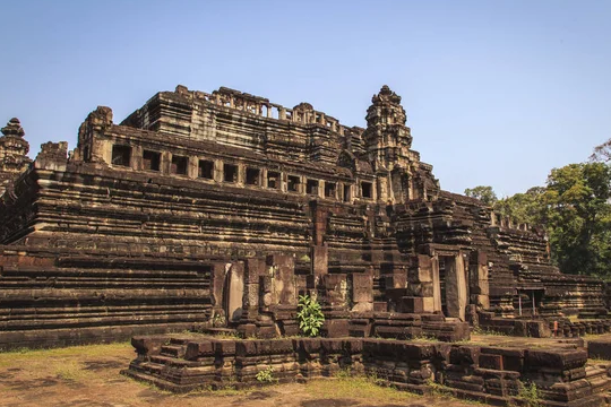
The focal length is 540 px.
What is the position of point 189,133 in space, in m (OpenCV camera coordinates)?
(-6.49, -3.89, 30.28)

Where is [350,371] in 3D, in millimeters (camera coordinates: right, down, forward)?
(896, 3372, 10942)

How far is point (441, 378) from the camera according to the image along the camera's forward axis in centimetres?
951

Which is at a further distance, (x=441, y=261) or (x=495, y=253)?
(x=495, y=253)

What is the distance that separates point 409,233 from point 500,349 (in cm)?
1867

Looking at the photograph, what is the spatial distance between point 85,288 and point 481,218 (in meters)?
23.6

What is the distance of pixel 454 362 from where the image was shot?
9.43 meters

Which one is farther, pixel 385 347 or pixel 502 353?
pixel 385 347

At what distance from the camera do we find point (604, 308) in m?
30.5

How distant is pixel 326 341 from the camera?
11136mm

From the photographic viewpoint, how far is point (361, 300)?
14.6 m

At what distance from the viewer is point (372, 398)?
9005 millimetres

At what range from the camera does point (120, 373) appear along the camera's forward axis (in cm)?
1109

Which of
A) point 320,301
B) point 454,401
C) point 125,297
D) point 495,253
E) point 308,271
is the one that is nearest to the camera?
point 454,401

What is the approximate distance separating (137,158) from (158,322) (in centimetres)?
746

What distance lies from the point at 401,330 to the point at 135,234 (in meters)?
11.4

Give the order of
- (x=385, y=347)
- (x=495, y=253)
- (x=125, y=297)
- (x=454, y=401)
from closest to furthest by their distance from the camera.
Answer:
1. (x=454, y=401)
2. (x=385, y=347)
3. (x=125, y=297)
4. (x=495, y=253)

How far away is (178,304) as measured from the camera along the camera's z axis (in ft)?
58.2

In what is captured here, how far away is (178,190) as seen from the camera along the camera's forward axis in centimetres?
2082

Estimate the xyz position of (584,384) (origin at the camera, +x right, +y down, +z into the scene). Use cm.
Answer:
(422, 275, 828)

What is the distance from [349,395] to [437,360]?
5.57 feet

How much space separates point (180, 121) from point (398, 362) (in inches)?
908

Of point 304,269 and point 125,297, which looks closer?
point 125,297
